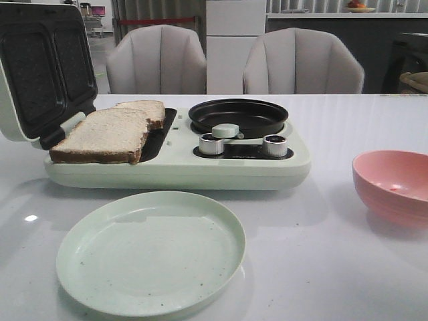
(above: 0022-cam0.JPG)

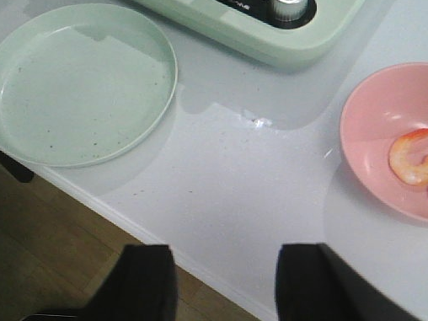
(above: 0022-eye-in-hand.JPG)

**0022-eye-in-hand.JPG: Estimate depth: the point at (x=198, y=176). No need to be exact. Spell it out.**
Fourteen inches

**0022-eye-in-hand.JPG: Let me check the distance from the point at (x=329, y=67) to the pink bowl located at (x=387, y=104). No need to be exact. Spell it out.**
Three inches

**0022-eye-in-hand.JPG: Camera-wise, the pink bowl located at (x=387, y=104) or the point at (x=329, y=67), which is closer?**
The pink bowl located at (x=387, y=104)

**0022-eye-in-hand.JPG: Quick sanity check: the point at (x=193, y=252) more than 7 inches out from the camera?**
Yep

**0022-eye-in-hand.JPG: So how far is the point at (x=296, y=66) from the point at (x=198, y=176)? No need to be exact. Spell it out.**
Five inches

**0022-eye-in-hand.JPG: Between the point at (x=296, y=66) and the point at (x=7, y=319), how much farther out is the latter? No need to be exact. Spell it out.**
Twenty-nine inches

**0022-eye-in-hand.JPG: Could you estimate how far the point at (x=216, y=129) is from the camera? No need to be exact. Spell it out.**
Fifteen inches

